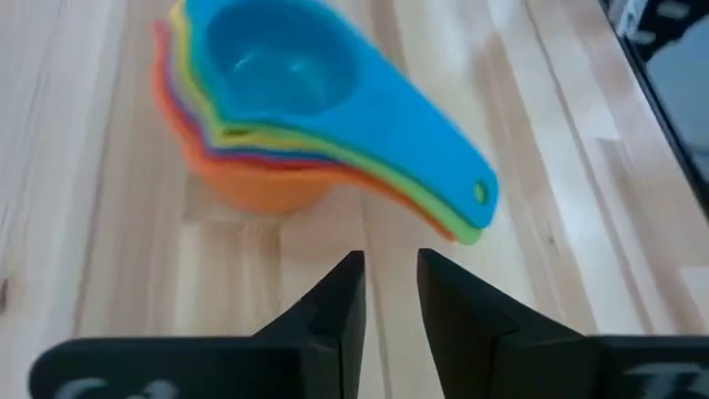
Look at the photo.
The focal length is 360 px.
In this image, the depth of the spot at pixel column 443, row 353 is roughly 82 millimetres.
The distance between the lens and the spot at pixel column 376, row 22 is 235 millimetres.
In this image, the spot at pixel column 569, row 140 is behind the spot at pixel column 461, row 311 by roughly 183 millimetres.
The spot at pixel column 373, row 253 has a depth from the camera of 174 millimetres.
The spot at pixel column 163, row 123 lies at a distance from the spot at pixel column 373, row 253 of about 115 millimetres.
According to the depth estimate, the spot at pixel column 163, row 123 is 164 millimetres from the camera.
